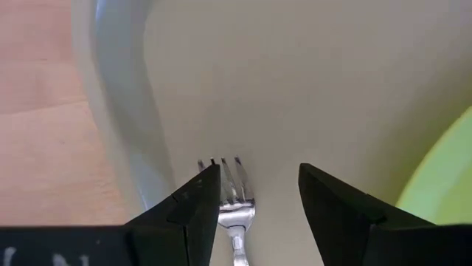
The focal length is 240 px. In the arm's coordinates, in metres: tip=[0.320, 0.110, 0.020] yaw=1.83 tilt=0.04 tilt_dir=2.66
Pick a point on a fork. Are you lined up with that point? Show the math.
Fork: at (237, 214)
Going straight down, the gripper lands at: (255, 156)
Gap right in the image ≈ -0.011 m
Gap up in the image ≈ -0.033 m
Image right, in the arm's axes = (cos(yaw), sin(yaw)) = (cos(1.83), sin(1.83)) = (-0.256, 0.967)
Image up, in the arm's axes = (-sin(yaw), cos(yaw)) = (-0.967, -0.256)
Move = gap right · image right + gap up · image up = -0.011 · (-0.256, 0.967) + (-0.033) · (-0.967, -0.256) = (0.035, -0.002) m
Target = tip + move = (0.320, 0.110) + (0.035, -0.002) = (0.355, 0.108) m
Length of the move = √(0.035² + (-0.002)²) = 0.035 m
Lined up (within 0.02 m)? 0.035 ≥ 0.02, so no
